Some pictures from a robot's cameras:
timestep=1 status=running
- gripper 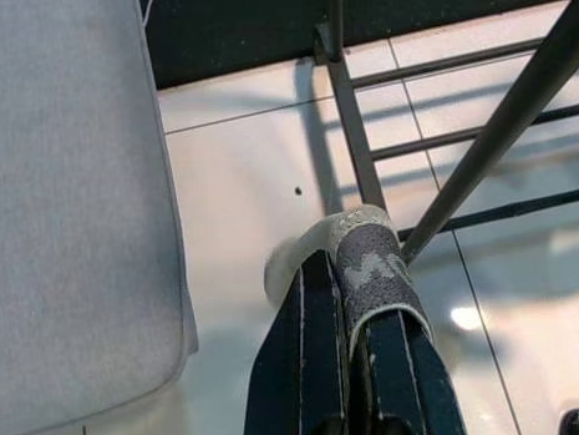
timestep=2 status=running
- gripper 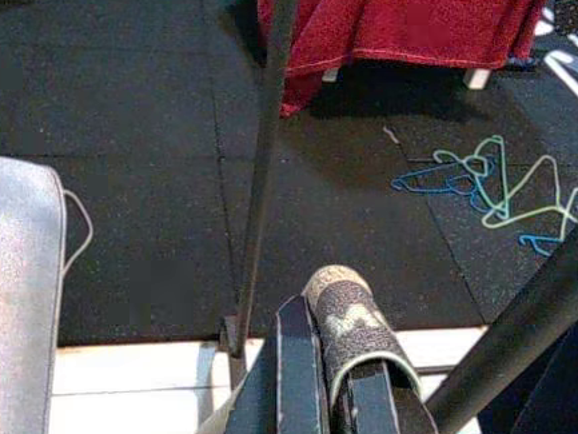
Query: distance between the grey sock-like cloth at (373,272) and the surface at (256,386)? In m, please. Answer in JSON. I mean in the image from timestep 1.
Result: {"value_m": 0.027}
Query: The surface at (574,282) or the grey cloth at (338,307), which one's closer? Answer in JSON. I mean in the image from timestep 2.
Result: {"value": "grey cloth at (338,307)"}
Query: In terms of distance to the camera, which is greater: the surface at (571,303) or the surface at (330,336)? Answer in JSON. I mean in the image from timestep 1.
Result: {"value": "surface at (571,303)"}
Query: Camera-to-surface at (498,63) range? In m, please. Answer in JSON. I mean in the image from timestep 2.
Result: {"value_m": 1.369}
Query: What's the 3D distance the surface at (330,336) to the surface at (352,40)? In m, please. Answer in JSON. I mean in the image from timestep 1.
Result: {"value_m": 0.825}
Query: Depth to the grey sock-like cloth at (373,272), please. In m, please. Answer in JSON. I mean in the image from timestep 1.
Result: {"value_m": 0.088}
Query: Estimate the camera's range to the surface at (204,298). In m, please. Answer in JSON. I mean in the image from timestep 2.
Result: {"value_m": 0.972}
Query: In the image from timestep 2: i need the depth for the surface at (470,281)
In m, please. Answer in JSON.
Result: {"value_m": 1.117}
